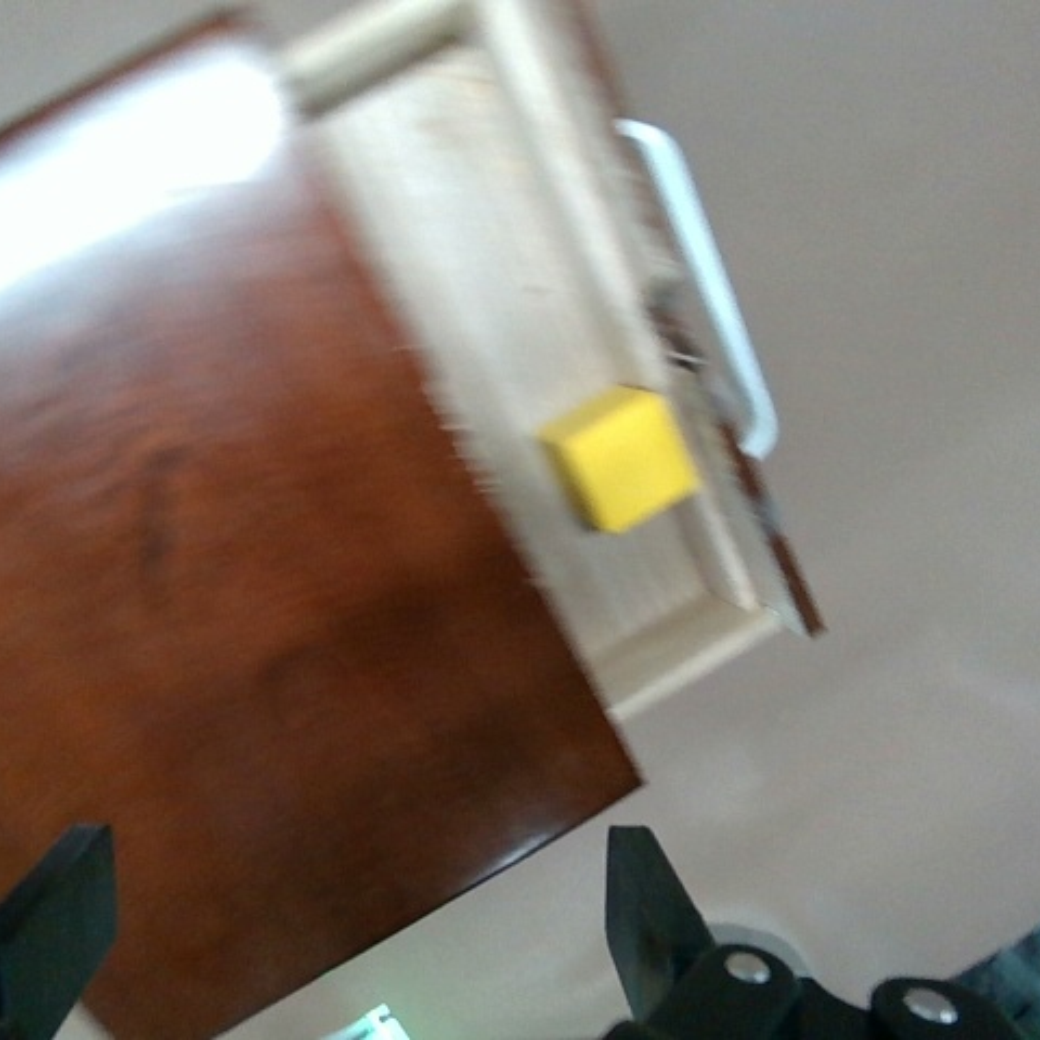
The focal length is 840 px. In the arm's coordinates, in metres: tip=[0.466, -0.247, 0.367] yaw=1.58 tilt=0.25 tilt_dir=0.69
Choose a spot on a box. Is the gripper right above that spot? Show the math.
Box: at (148, 586)
Going straight down, the gripper lands at: (318, 575)
Gap right in the image ~ -0.063 m
Gap up in the image ~ 0.002 m
Image right, in the arm's axes = (cos(yaw), sin(yaw)) = (cos(1.58), sin(1.58)) = (-0.009, 1.000)
Image up, in the arm's axes = (-sin(yaw), cos(yaw)) = (-1.000, -0.009)
Move = gap right * image right + gap up * image up = -0.063 * (-0.009, 1.000) + 0.002 * (-1.000, -0.009) = (-0.001, -0.063) m
New position = tip + move = (0.466, -0.247) + (-0.001, -0.063) = (0.465, -0.310) m
Distance to move = sqrt((-0.001)**2 + (-0.063)**2) = 0.063 m
Lined up (within 0.02 m)? 0.063 >= 0.02, so no
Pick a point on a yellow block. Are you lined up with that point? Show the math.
Yellow block: at (620, 458)
Going straight down, the gripper lands at: (318, 575)
Gap right in the image ~ 0.142 m
Gap up in the image ~ 0.028 m
Image right, in the arm's axes = (cos(yaw), sin(yaw)) = (cos(1.58), sin(1.58)) = (-0.009, 1.000)
Image up, in the arm's axes = (-sin(yaw), cos(yaw)) = (-1.000, -0.009)
Move = gap right * image right + gap up * image up = 0.142 * (-0.009, 1.000) + 0.028 * (-1.000, -0.009) = (-0.029, 0.142) m
New position = tip + move = (0.466, -0.247) + (-0.029, 0.142) = (0.437, -0.105) m
Distance to move = sqrt((-0.029)**2 + 0.142**2) = 0.145 m
Lined up (within 0.02 m)? 0.145 >= 0.02, so no
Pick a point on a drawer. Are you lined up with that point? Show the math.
Drawer: at (516, 282)
Going straight down, the gripper lands at: (318, 575)
Gap right in the image ~ 0.102 m
Gap up in the image ~ 0.106 m
Image right, in the arm's axes = (cos(yaw), sin(yaw)) = (cos(1.58), sin(1.58)) = (-0.009, 1.000)
Image up, in the arm's axes = (-sin(yaw), cos(yaw)) = (-1.000, -0.009)
Move = gap right * image right + gap up * image up = 0.102 * (-0.009, 1.000) + 0.106 * (-1.000, -0.009) = (-0.107, 0.101) m
New position = tip + move = (0.466, -0.247) + (-0.107, 0.101) = (0.359, -0.146) m
Distance to move = sqrt((-0.107)**2 + 0.101**2) = 0.147 m
Lined up (within 0.02 m)? 0.147 >= 0.02, so no
